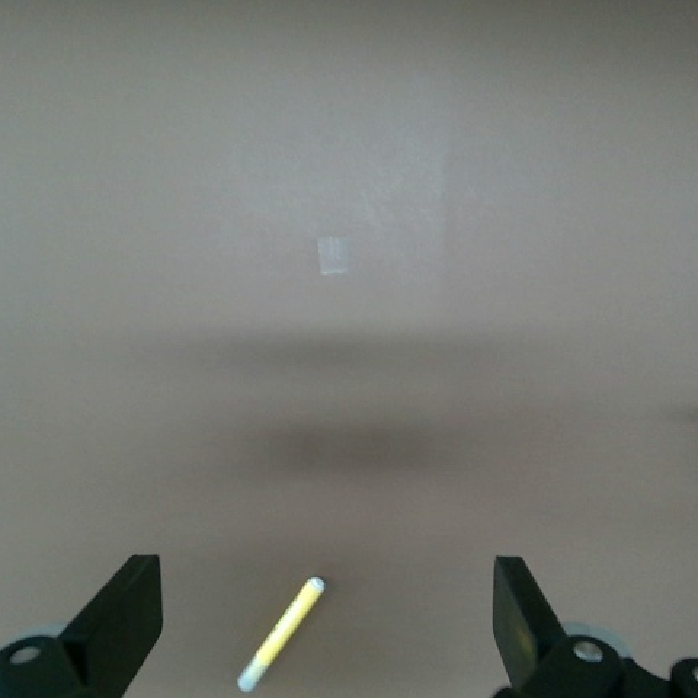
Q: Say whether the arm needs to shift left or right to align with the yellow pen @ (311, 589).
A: left
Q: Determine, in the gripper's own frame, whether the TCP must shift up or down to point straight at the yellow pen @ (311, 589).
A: down
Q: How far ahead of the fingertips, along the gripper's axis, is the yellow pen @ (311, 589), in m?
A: 0.336 m
